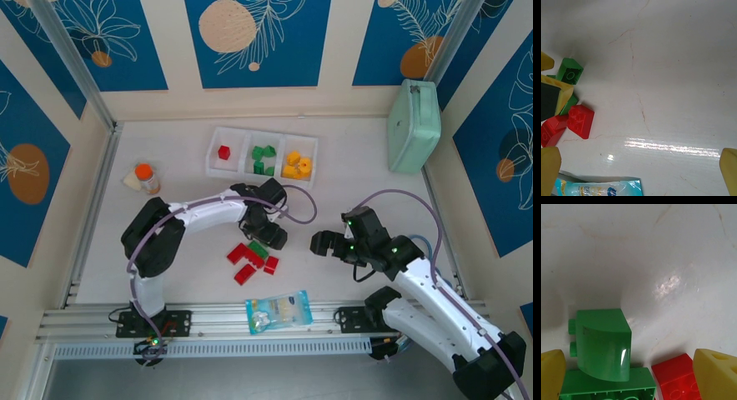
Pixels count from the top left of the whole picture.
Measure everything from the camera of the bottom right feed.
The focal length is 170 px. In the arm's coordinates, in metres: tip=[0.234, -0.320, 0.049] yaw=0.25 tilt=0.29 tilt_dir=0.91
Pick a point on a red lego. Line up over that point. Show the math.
Red lego: pixel (677, 378)
Where the gripper would land: (628, 358)
Error right in the image: about 0.038 m
Error up in the image: about -0.031 m
Image right, in the arm's axes = (cos(yaw), sin(yaw)) = (cos(0.25), sin(0.25)) = (0.969, 0.247)
Image up, in the arm's axes = (-sin(yaw), cos(yaw)) = (-0.247, 0.969)
Move = error right * image right + error up * image up = 0.038 * (0.969, 0.247) + (-0.031) * (-0.247, 0.969) = (0.044, -0.021) m
Goal = tip + move = (0.234, -0.320) + (0.044, -0.021) = (0.278, -0.341) m
Distance to move = sqrt(0.044^2 + (-0.021)^2) = 0.049 m
Already lined up (within 0.02 m)? 0.049 >= 0.02, so no
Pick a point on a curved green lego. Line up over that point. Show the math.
Curved green lego: pixel (603, 344)
Where the gripper would land: (628, 358)
Error right in the image: about -0.013 m
Error up in the image: about 0.010 m
Image right, in the arm's axes = (cos(yaw), sin(yaw)) = (cos(0.25), sin(0.25)) = (0.969, 0.247)
Image up, in the arm's axes = (-sin(yaw), cos(yaw)) = (-0.247, 0.969)
Move = error right * image right + error up * image up = -0.013 * (0.969, 0.247) + 0.010 * (-0.247, 0.969) = (-0.015, 0.006) m
Goal = tip + move = (0.234, -0.320) + (-0.015, 0.006) = (0.219, -0.314) m
Distance to move = sqrt((-0.015)^2 + 0.006^2) = 0.016 m
Already lined up (within 0.02 m)? 0.016 < 0.02, so yes
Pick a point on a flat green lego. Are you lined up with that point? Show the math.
Flat green lego: pixel (608, 386)
Where the gripper would land: (628, 358)
Error right in the image: about -0.011 m
Error up in the image: about -0.026 m
Image right, in the arm's axes = (cos(yaw), sin(yaw)) = (cos(0.25), sin(0.25)) = (0.969, 0.247)
Image up, in the arm's axes = (-sin(yaw), cos(yaw)) = (-0.247, 0.969)
Move = error right * image right + error up * image up = -0.011 * (0.969, 0.247) + (-0.026) * (-0.247, 0.969) = (-0.004, -0.028) m
Goal = tip + move = (0.234, -0.320) + (-0.004, -0.028) = (0.230, -0.348) m
Distance to move = sqrt((-0.004)^2 + (-0.028)^2) = 0.028 m
Lined up (within 0.02 m)? 0.028 >= 0.02, so no
